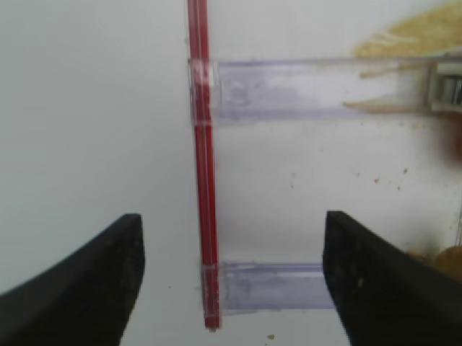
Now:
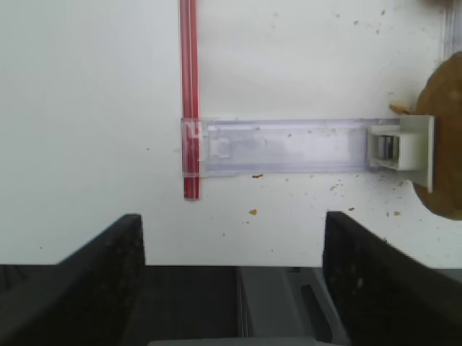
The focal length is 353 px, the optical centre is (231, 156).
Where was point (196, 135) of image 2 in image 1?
[216, 279]
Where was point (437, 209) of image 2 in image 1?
out of view
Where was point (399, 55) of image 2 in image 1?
[420, 211]
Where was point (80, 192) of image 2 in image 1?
hidden
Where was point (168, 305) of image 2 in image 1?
hidden
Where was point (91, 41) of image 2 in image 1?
[109, 200]
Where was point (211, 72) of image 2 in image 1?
[229, 225]
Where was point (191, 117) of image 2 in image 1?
[210, 264]
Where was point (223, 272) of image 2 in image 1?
hidden
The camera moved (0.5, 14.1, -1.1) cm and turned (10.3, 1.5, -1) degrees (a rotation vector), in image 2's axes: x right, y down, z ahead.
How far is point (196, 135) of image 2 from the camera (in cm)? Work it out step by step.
Same point in image 1: (216, 279)
Lens distortion: small
Without the rotation = (216, 279) rotated by (-10.3, -1.5, 1) degrees = (202, 356)
Shift in y = 356 − 135 = 221 px
Pixels from centre = 356 − 156 = 200 px
Depth = (focal length × move down − pixels from centre × move ahead) ÷ shift = (353 × 14.1 − 200 × (-1.1)) ÷ 221 = (4977.3 − (-220)) ÷ 221 = 5197.3 ÷ 221 = 23.5 cm
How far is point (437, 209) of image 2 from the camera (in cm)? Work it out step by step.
Same point in image 1: out of view, so can't triangulate
Depth ≈ 18.7 cm
